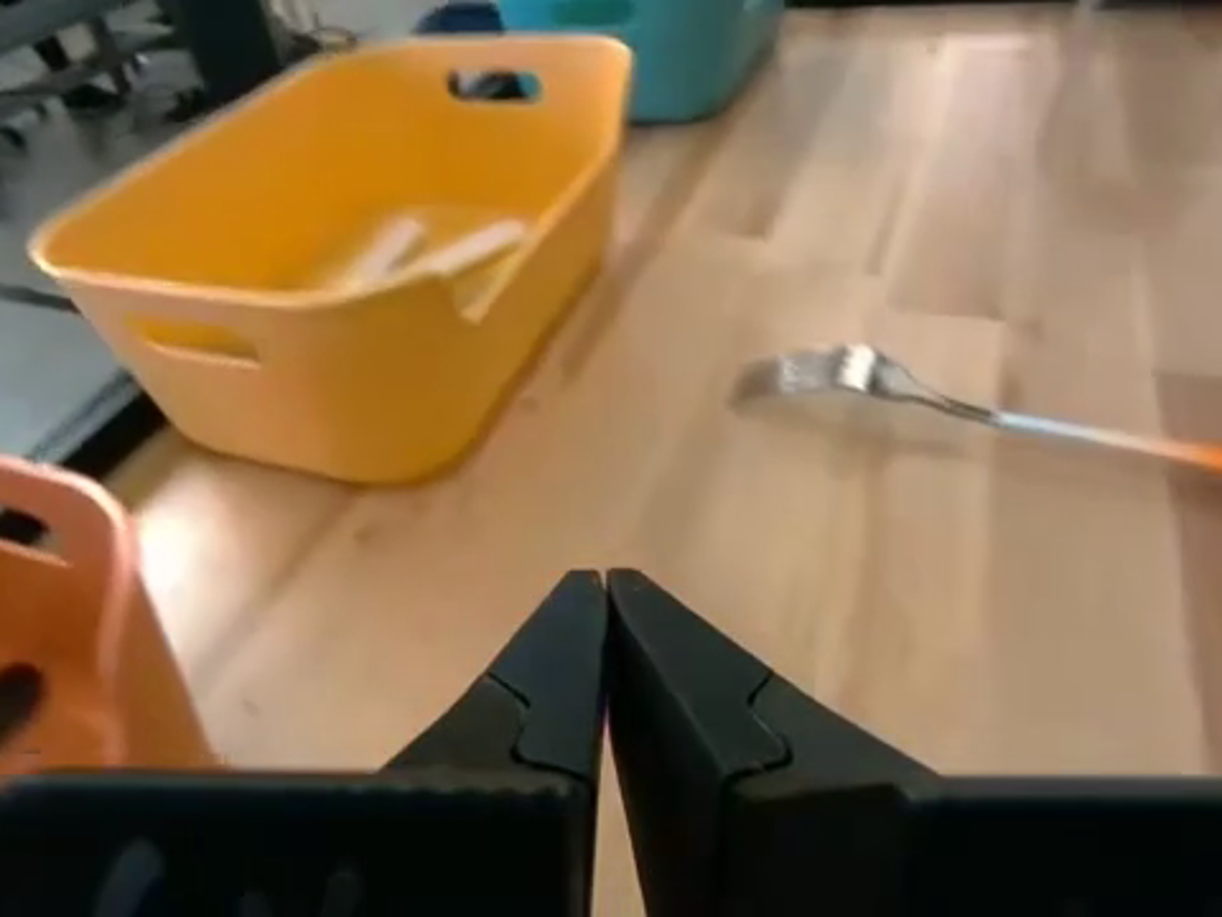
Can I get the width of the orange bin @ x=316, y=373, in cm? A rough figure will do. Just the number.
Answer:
20
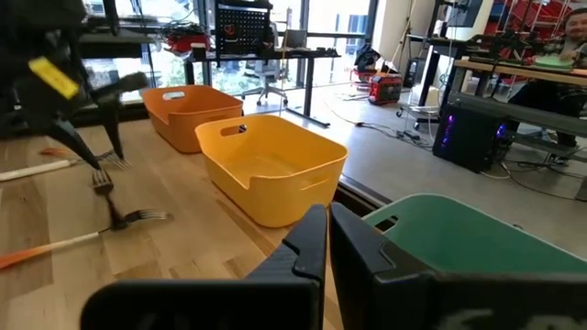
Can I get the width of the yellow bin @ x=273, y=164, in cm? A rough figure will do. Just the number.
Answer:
21
